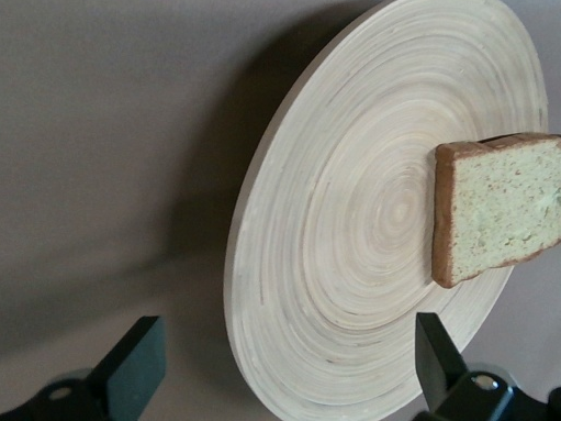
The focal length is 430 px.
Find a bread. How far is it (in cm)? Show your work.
Location: (507, 205)
Edges: (508, 135), (508, 265)
Size in the image = 265 − 135 = 130 px
True size ≈ 10.9 cm
Depth = focal length × true size ÷ size in the image = 430 × 10.9 ÷ 130 = 36.1 cm
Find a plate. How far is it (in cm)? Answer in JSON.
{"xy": [348, 224], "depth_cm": 27.5}
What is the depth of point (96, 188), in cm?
18.7
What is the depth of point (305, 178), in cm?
22.9
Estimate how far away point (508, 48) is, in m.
0.297
